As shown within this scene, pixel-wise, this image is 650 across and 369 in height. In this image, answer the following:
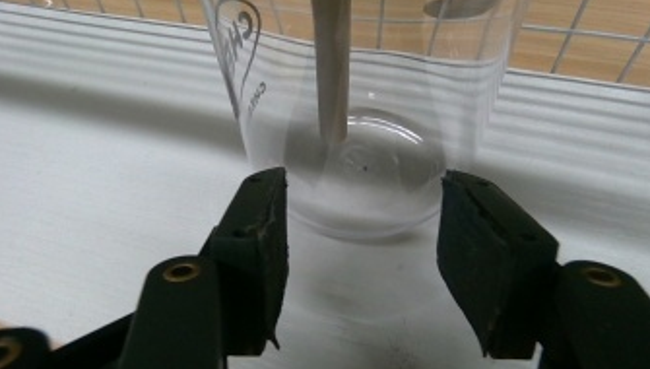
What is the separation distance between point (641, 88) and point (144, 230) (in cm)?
19.5

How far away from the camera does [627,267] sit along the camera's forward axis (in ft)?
0.397

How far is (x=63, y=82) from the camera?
191mm

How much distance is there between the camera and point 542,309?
0.070m

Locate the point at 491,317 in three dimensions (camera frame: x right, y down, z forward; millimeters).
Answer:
(30, 24, 74)

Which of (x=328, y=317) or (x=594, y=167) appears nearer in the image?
(x=328, y=317)

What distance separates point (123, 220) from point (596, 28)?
0.243m

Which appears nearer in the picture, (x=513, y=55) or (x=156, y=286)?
(x=156, y=286)

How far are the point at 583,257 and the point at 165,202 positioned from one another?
134 millimetres

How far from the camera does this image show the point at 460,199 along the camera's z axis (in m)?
0.089

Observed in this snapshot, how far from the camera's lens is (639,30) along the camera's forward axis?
21.6 centimetres

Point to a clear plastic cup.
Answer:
(365, 103)

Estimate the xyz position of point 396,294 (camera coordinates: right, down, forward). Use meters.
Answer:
(0.021, 0.031, 0.120)

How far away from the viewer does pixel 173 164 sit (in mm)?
156

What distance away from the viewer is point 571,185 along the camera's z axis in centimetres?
14.0

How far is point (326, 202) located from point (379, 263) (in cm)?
2.6

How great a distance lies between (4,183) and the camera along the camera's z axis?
15.7cm
